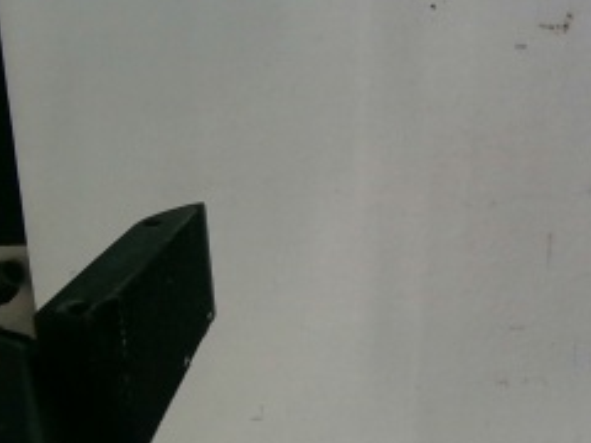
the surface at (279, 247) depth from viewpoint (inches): 9.6
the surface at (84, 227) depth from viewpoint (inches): 10.0
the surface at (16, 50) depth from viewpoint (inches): 9.6
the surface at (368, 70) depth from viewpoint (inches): 8.9
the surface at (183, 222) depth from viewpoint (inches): 3.7
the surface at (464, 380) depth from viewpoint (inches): 9.6
